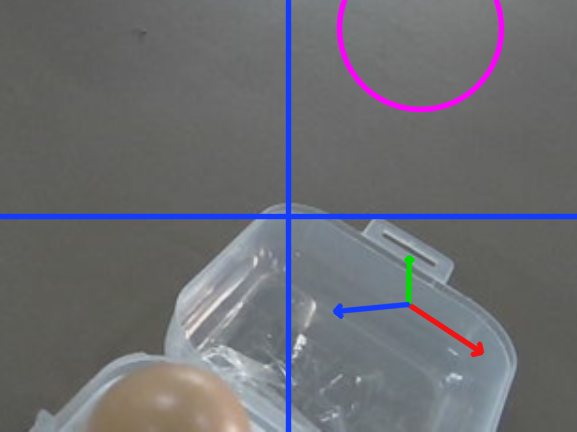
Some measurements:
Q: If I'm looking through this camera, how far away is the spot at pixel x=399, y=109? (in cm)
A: 44.6
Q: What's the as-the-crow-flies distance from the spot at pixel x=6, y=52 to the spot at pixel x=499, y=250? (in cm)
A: 23.7
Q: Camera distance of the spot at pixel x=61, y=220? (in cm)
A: 30.0
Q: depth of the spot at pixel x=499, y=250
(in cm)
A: 38.4
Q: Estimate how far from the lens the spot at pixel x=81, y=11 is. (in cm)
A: 40.8
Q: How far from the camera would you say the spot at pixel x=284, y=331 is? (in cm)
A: 29.5
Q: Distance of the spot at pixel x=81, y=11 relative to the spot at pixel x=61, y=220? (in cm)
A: 15.1
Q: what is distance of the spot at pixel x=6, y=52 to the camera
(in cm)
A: 36.1
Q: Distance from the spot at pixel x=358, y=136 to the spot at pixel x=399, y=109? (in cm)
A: 4.4
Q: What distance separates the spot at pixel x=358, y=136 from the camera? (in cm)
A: 41.3
